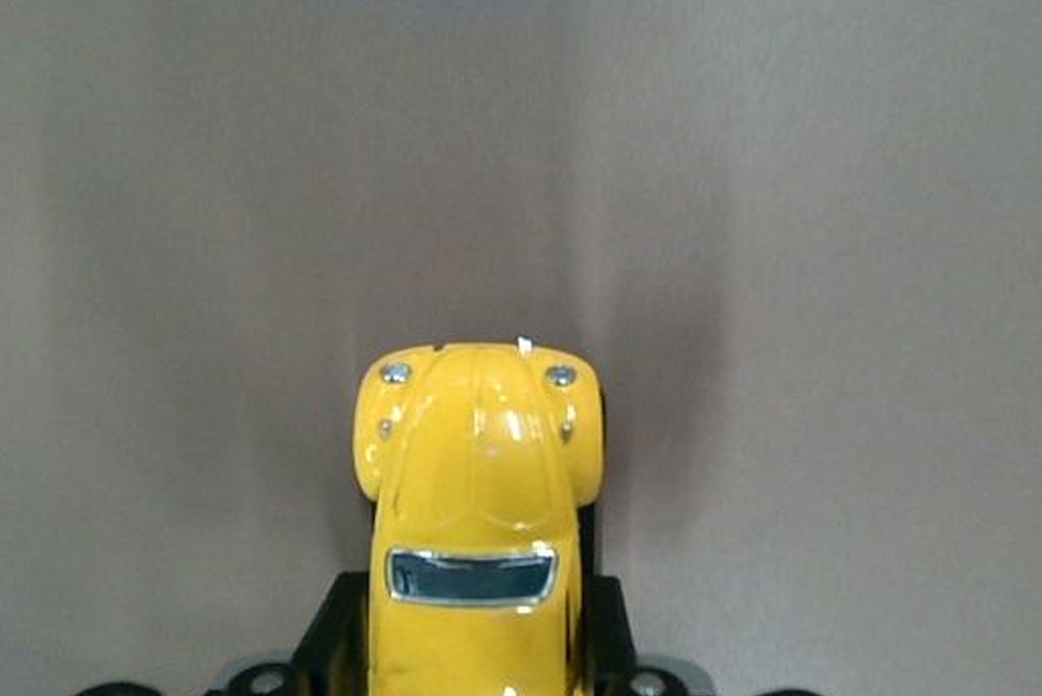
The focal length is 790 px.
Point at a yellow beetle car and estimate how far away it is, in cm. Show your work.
Pixel: (477, 437)
Edge pixels: (371, 578), (580, 578)
Size in the image = 580 - 371 = 209 px
True size ~ 3.5 cm
Depth = focal length * true size / size in the image = 790 * 3.5 / 209 = 13.2 cm
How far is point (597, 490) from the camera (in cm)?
14.7
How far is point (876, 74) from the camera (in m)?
0.150
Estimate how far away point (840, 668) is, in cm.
16.3
